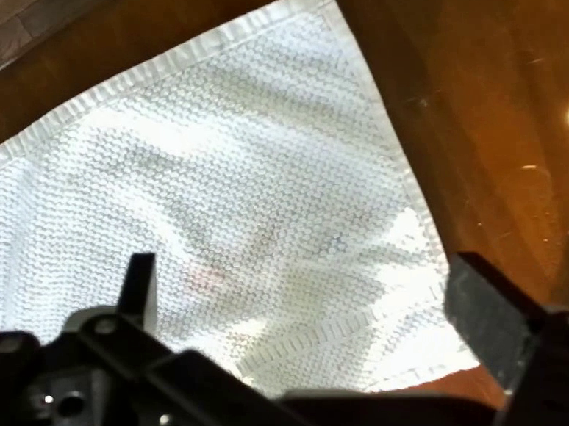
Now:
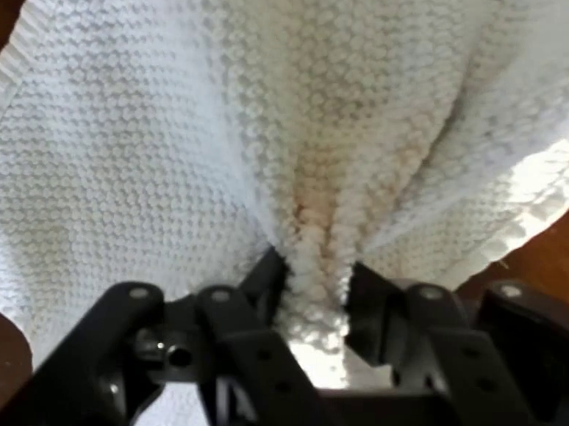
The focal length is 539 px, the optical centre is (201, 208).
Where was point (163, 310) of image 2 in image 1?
on the gripper
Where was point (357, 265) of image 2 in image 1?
moved
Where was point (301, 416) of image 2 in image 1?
on the gripper
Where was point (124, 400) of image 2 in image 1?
on the gripper
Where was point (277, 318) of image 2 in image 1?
on the gripper
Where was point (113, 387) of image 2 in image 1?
on the gripper
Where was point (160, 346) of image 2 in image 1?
on the gripper
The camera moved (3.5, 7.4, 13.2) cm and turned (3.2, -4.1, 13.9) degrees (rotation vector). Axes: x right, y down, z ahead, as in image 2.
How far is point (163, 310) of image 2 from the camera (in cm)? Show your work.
Same point in image 1: it moves with the camera, so can't triangulate
Depth ≈ 11.8 cm
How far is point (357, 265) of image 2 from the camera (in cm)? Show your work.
Same point in image 1: it moved, so can't triangulate
Depth ≈ 14.2 cm
